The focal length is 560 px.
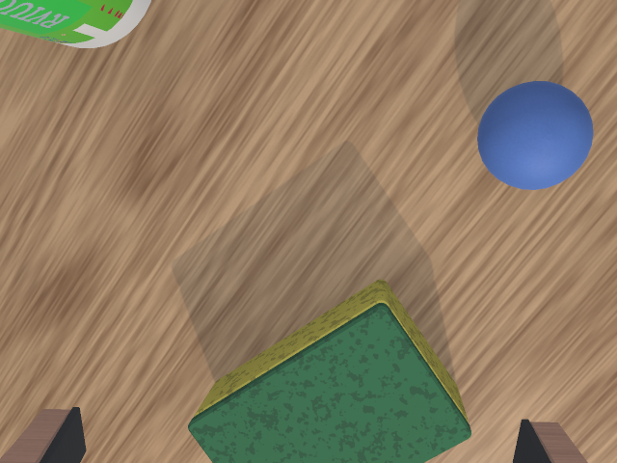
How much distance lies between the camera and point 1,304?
270 millimetres

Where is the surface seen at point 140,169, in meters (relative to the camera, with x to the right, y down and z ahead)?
(-0.075, -0.028, 0.249)

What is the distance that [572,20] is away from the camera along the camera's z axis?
0.712ft

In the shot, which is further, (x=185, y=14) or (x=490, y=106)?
(x=185, y=14)

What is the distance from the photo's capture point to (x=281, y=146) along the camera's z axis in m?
0.239

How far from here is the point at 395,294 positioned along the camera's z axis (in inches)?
9.66

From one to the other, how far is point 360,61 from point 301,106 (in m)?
0.030

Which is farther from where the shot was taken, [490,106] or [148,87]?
[148,87]

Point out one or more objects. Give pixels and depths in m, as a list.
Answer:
- ball (535,135): 0.189 m
- sponge (337,394): 0.214 m

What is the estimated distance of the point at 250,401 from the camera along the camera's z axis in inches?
8.61

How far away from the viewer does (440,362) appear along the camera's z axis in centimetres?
24.3

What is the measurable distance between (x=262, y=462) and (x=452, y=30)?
0.189 metres

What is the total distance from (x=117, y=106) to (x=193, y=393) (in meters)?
0.137

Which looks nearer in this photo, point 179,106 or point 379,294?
point 379,294

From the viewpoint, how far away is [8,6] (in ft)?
0.557

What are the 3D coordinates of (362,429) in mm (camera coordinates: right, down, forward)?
(21, 76, 215)

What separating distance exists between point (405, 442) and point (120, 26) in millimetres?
201

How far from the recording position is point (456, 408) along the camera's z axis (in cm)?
21.0
